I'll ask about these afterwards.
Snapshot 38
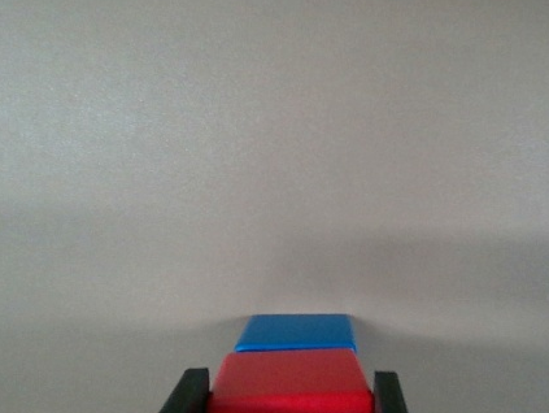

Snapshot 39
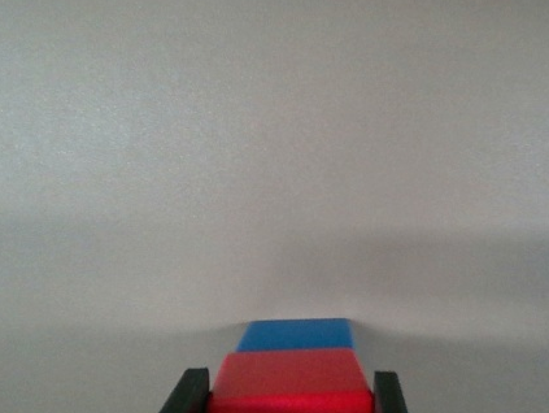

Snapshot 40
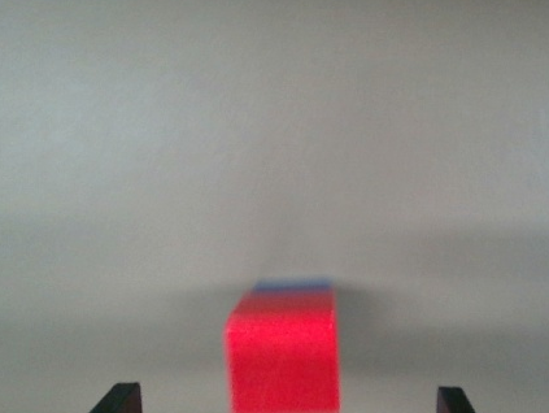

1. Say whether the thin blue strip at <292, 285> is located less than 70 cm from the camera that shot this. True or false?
True
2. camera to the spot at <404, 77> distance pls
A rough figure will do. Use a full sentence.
The spot at <404, 77> lies at roughly 31 cm from the camera.
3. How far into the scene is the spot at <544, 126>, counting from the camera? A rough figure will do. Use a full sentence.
The distance between the lens and the spot at <544, 126> is 30 cm.
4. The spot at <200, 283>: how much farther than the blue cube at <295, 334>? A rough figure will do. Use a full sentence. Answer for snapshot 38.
How much farther the spot at <200, 283> is than the blue cube at <295, 334> from the camera: 3 cm.
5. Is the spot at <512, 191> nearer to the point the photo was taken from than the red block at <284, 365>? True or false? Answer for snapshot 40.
False
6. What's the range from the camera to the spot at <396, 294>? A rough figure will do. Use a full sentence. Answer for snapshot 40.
Measured from the camera, the spot at <396, 294> is 31 cm away.
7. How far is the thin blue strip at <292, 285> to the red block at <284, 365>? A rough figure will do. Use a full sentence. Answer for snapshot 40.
The direct distance between the thin blue strip at <292, 285> and the red block at <284, 365> works out to 9 cm.
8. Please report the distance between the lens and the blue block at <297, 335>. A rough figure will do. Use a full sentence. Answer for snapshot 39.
The estimated depth of the blue block at <297, 335> from the camera is 22 cm.
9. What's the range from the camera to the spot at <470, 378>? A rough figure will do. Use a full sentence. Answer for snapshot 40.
Relative to the camera, the spot at <470, 378> sits at a depth of 31 cm.
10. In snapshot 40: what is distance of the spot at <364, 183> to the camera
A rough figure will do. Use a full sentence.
The camera is separated from the spot at <364, 183> by 31 cm.
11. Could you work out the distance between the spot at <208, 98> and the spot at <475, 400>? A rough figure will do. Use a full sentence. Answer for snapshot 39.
The 3D distance between the spot at <208, 98> and the spot at <475, 400> comes to 19 cm.
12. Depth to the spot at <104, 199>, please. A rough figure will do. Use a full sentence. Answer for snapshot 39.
The spot at <104, 199> appears at a camera distance of 25 cm.
